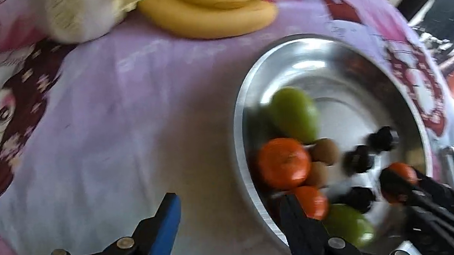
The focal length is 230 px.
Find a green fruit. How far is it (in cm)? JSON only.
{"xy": [292, 110], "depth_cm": 18.1}
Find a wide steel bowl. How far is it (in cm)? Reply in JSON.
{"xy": [357, 98], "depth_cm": 24.2}
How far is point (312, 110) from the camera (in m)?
0.18
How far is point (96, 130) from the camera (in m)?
0.17
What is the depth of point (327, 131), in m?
0.22
